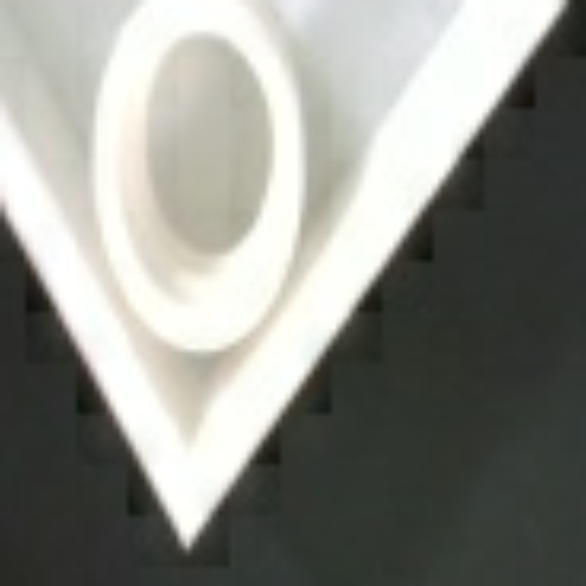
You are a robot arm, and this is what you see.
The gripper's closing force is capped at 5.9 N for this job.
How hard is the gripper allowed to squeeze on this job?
Its closing force is capped at 5.9 N.

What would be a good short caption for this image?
A white pointed shape holding a ring stands out against a dark background.

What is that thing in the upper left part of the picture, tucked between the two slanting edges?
A white oval ring

Estimate the distance between the camera and the round socket located at (200,162). Roughly is fine. Use a full sentence.
The camera sees the round socket located at (200,162) at a depth of 0.19 meters.

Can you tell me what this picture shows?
It shows a close-up of a pale, V-shaped piece with bright edges and a rounded, ring-like part inside it, against a dark background.

